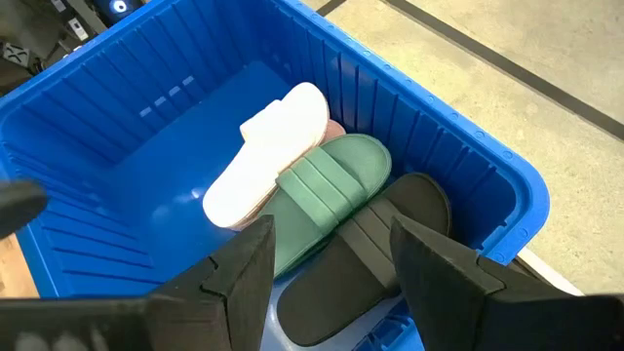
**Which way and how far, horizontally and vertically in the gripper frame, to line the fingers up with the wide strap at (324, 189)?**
right: 0.5 cm; down: 9.8 cm

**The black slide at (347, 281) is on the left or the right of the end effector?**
right

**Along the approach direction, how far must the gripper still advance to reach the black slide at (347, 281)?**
20.8 cm

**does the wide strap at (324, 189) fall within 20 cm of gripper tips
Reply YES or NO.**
NO

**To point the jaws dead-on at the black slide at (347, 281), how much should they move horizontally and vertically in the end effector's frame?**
right: 3.2 cm; down: 19.3 cm

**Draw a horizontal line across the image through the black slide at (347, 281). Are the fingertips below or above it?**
above

